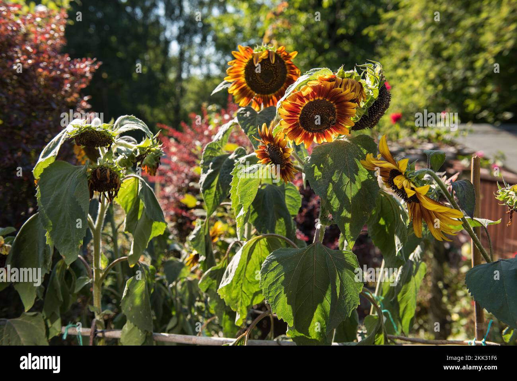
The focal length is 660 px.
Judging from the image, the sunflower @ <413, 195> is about 0.2 metres long.
